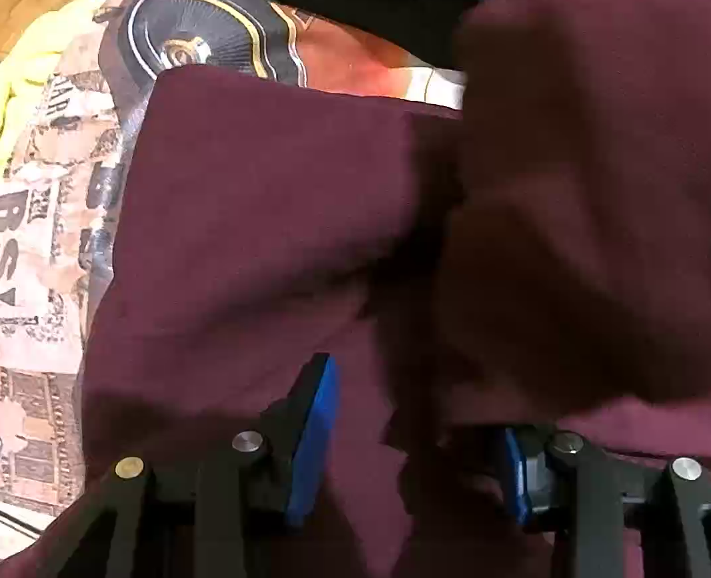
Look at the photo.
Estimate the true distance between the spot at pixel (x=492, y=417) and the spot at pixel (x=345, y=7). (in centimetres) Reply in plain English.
The vector from the spot at pixel (x=492, y=417) to the spot at pixel (x=345, y=7) has a length of 24.3 centimetres.

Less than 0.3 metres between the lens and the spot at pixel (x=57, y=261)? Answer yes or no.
yes

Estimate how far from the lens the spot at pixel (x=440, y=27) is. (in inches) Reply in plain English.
The distance between the lens and the spot at pixel (x=440, y=27) is 8.9 inches.

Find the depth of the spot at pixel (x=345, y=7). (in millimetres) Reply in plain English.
The camera is separated from the spot at pixel (x=345, y=7) by 212 millimetres.

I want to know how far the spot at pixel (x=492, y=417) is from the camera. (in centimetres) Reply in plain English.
In camera coordinates, the spot at pixel (x=492, y=417) has a depth of 9.0 centimetres.

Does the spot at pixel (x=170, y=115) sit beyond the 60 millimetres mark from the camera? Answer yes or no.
yes

